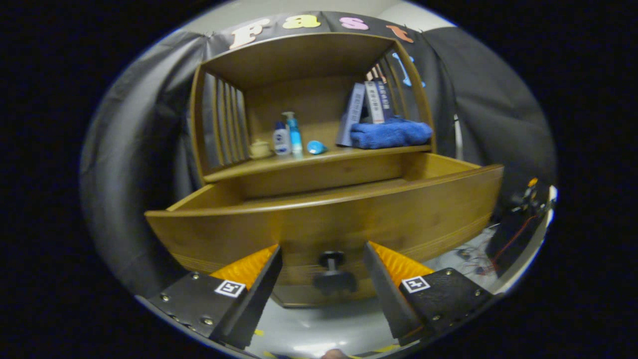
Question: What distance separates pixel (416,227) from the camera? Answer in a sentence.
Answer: The camera is 15.4 cm from pixel (416,227).

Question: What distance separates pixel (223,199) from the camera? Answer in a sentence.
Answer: The camera is 32.0 cm from pixel (223,199).

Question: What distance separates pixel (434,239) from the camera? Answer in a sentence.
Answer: The camera is 16.3 cm from pixel (434,239).

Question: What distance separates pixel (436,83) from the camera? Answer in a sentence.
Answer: The camera is 61.5 cm from pixel (436,83).

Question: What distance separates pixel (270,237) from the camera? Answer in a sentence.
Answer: The camera is 14.6 cm from pixel (270,237).

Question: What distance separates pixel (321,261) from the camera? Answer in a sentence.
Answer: The camera is 15.5 cm from pixel (321,261).

